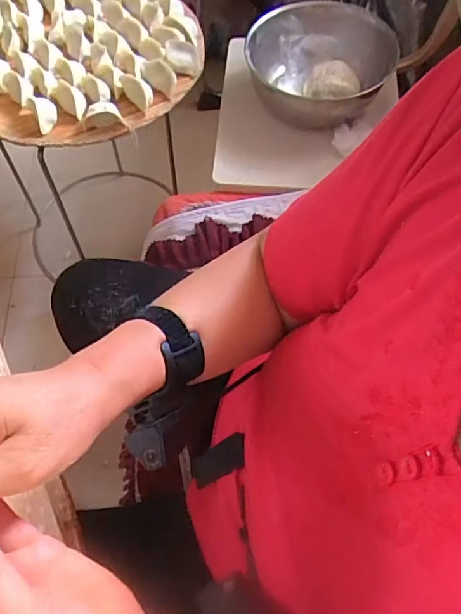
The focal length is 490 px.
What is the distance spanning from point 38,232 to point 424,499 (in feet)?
3.568

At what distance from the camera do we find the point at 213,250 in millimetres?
701

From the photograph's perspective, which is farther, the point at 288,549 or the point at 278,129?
the point at 278,129

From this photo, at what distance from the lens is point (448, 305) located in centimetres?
23.2

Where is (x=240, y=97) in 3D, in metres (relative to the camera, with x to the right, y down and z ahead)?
(0.016, -0.350, 0.846)

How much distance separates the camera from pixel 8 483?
0.219 metres

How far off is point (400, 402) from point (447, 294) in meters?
0.060

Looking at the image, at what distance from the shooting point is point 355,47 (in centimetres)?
81.6

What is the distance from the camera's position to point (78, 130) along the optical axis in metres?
0.737

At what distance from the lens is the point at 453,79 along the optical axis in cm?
25.0

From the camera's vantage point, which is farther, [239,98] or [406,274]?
[239,98]

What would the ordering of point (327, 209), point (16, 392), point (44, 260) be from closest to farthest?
point (16, 392), point (327, 209), point (44, 260)

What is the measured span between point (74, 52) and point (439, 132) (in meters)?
0.776

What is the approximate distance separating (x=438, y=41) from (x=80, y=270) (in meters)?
0.717

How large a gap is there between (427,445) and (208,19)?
165.6 cm

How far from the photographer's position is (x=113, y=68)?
77.4cm

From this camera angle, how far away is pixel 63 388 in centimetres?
24.8

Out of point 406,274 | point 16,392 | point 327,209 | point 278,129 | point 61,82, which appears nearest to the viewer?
point 16,392

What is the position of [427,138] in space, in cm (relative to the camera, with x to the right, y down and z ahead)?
(9.7, -8.3, 25.2)

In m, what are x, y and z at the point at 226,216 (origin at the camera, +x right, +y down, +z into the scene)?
(-0.007, -0.129, 0.715)

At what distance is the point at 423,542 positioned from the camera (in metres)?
0.232

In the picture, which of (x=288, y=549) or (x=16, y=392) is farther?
(x=288, y=549)

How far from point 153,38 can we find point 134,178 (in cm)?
51.6
